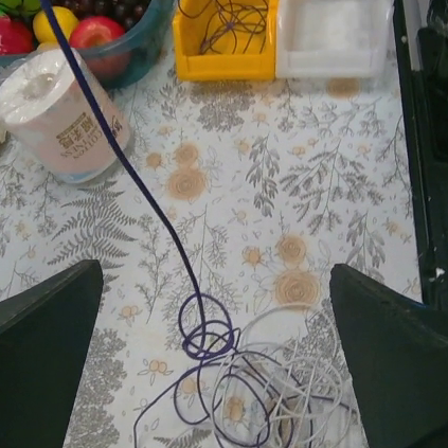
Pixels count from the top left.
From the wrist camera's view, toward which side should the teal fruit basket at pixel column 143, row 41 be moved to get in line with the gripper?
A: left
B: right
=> B
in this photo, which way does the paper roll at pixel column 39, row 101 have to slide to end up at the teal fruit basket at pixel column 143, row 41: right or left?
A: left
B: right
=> B
